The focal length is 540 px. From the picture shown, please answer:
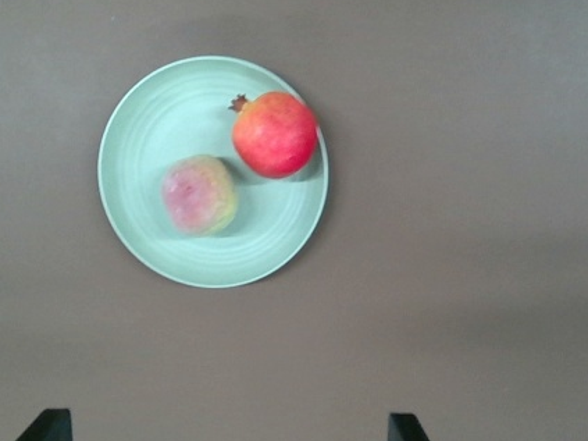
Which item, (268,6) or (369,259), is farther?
(369,259)

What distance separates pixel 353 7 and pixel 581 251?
1.097 ft

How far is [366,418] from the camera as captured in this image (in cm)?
58.9

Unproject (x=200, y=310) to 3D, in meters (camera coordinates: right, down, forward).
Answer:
(-0.101, 0.097, 0.575)

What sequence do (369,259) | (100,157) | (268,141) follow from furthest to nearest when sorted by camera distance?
(369,259) → (100,157) → (268,141)

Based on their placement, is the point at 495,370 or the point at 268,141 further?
the point at 495,370

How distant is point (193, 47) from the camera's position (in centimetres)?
53.5

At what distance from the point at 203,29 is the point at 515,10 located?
30.1 cm

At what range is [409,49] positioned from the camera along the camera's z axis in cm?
53.0

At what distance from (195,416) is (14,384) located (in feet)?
0.694

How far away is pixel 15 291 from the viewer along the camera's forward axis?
1.898 feet

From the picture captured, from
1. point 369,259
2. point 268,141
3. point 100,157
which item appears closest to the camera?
point 268,141

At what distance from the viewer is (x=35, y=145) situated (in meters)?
0.554

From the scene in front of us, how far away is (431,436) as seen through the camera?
590mm

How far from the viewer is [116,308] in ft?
1.897

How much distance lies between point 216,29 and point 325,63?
0.114m

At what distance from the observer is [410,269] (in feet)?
1.845

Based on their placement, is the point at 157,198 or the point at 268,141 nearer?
the point at 268,141

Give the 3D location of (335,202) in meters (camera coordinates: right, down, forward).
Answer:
(0.042, -0.018, 0.554)

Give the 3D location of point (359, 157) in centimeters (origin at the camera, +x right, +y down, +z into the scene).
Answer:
(6.5, -6.3, 54.7)

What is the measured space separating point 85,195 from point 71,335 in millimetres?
159

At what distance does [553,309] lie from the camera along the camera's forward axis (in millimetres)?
565

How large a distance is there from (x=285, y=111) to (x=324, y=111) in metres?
0.079
